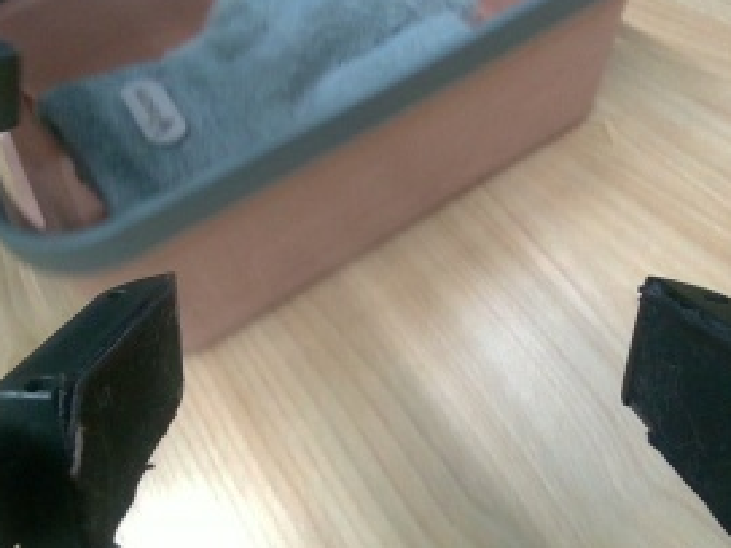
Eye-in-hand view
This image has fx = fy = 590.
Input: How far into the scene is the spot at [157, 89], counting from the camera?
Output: 22.6 centimeters
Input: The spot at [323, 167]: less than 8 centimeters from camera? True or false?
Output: false
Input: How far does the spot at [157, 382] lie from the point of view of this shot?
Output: 8.4 centimeters
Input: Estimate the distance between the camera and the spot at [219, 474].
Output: 21.0 centimeters
